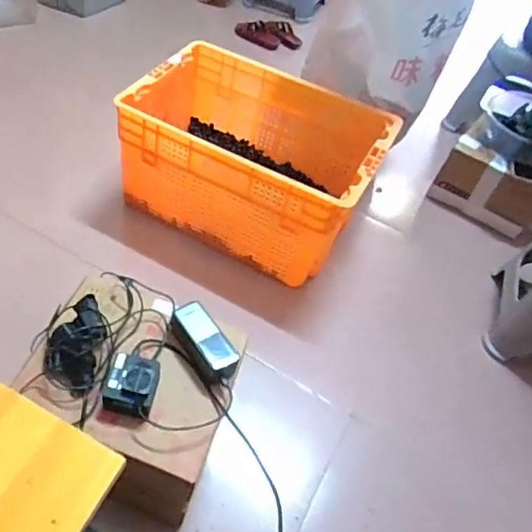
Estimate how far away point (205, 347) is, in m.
0.826
